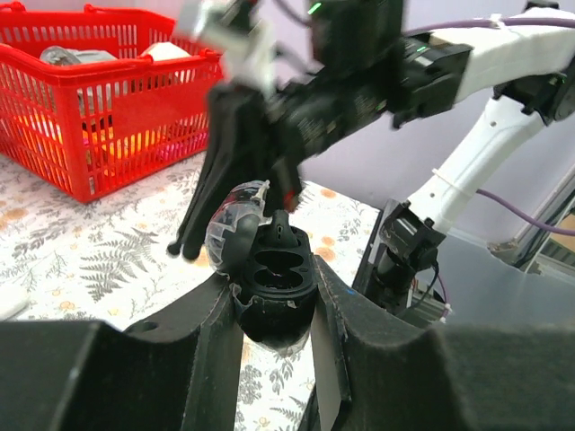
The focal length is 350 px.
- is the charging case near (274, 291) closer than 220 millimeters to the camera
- Yes.
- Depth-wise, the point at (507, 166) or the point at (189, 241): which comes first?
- The point at (189, 241).
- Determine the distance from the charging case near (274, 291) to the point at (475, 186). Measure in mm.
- 478 millimeters.
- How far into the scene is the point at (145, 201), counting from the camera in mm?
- 648 millimeters.
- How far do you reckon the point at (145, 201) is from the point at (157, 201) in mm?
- 21 millimeters.
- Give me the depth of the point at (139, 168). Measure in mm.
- 677 millimeters.
